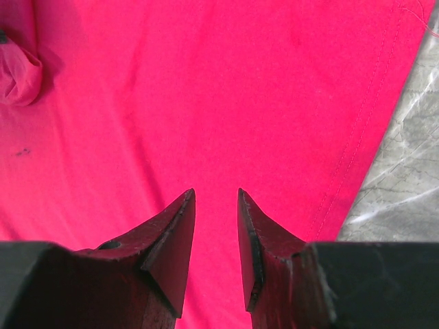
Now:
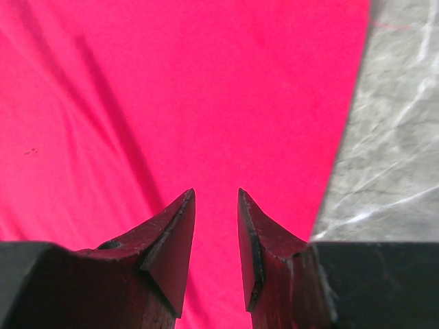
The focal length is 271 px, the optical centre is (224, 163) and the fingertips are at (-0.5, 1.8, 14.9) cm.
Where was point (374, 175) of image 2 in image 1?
[380, 172]
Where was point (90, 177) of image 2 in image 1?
[85, 178]
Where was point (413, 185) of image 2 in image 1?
[422, 182]
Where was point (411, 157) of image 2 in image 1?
[419, 153]
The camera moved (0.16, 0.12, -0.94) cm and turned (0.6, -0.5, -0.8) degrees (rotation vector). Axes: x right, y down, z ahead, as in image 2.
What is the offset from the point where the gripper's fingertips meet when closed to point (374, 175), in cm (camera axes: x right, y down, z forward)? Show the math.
Same point in image 1: (380, 172)
Lens distortion: small
With the camera's turn undone = (380, 172) rotated by (-0.6, 0.5, 0.8) degrees = (383, 177)
Parallax in x = 383 - 374 = 9 px, too small to triangulate
Estimated depth ≈ 19.7 cm
Right of the camera = (x - centre x) · depth / focal length = (374 - 224) · 19.7 / 271 = 10.9 cm
Down from the camera = (y - centre y) · depth / focal length = (175 - 163) · 19.7 / 271 = 0.9 cm
Offset = (right, down, depth) - fingertips = (10.9, 0.9, 19.7) - (-0.5, 1.8, 14.9) = (11.4, -0.9, 4.8) cm
Is that point where the fingertips would close? no
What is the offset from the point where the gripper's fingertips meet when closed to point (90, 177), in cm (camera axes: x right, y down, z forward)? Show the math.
Same point in image 1: (85, 178)
Lens distortion: small
With the camera's turn undone = (85, 178) rotated by (-0.6, 0.5, 0.8) degrees = (88, 179)
Parallax in x = 88 - 90 = -2 px, too small to triangulate
Estimated depth ≈ 31.8 cm
Right of the camera ≈ -15.9 cm
Down from the camera ≈ 1.7 cm
Offset = (right, down, depth) - fingertips = (-15.9, 1.7, 31.8) - (-0.5, 1.8, 14.9) = (-15.4, -0.1, 16.9) cm
Is that point where the fingertips would close? no
